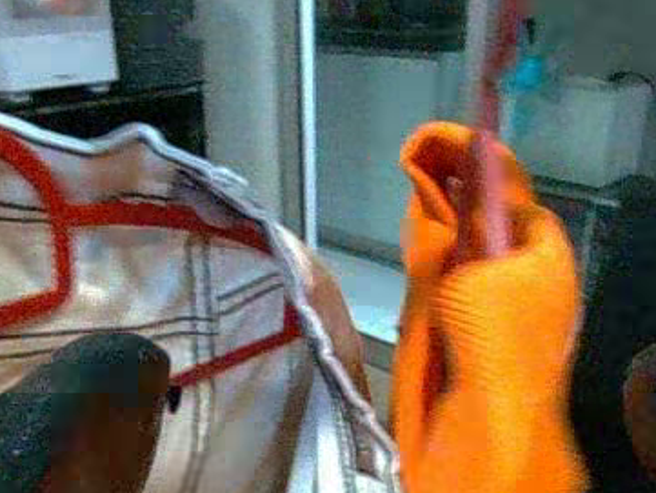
1. How far is the spot at (19, 295) from where the picture was taken? Give it in millimetres. Number only.
208
2. The spot at (284, 241) closer than the spot at (46, 168)? Answer yes or no.
no
3. By how much does the camera's distance to the spot at (39, 59) exceed its distance to the spot at (193, 271)? Give it in millimetres. Number only.
796
4. Identify the one closer to the camera: the spot at (31, 406) or the spot at (35, 277).
spot at (31, 406)
5. dist the spot at (35, 277) to the spot at (19, 295)? Give it in millimetres. Number only.
7
